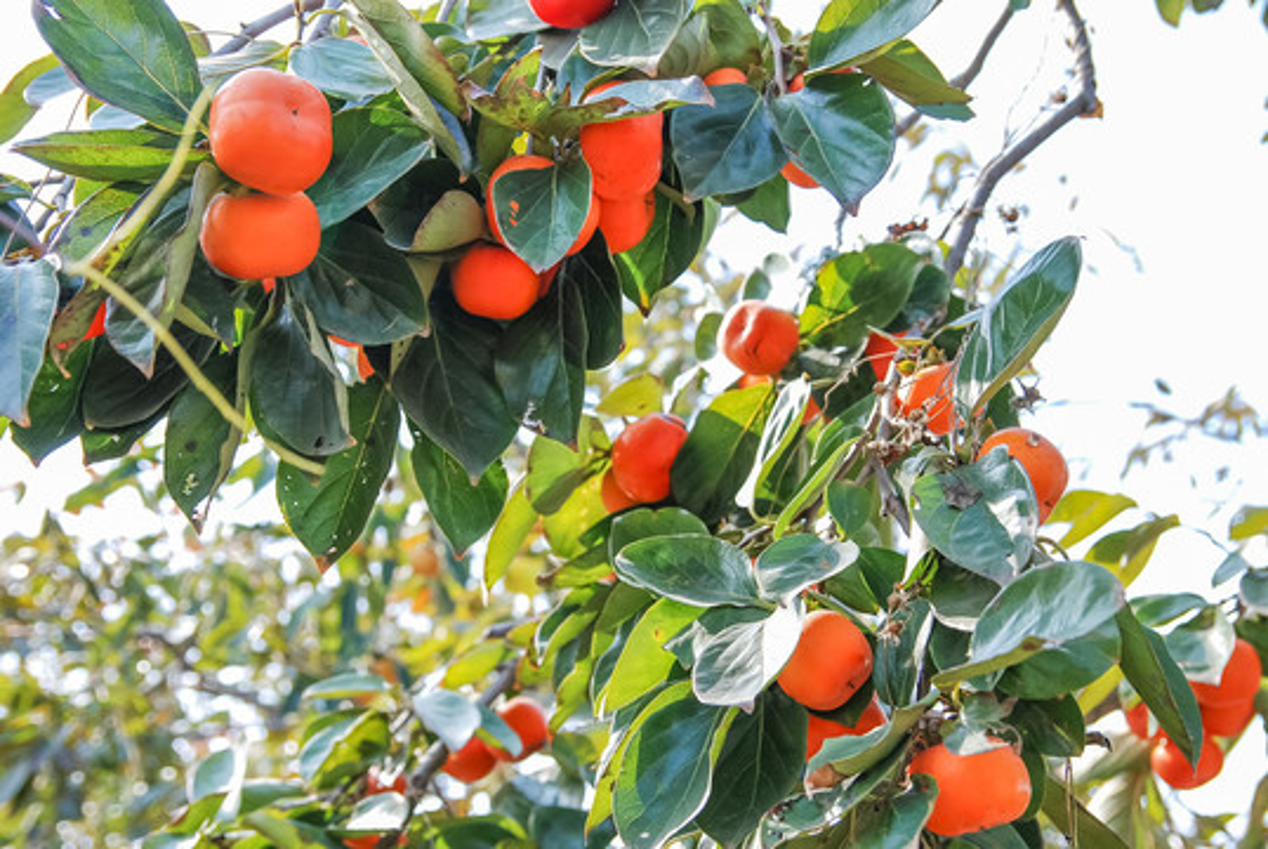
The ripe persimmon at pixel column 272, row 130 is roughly 7 cm across.
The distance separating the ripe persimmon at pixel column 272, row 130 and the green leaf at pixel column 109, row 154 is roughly 10 cm.
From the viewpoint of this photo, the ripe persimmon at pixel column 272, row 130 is 98 cm away.
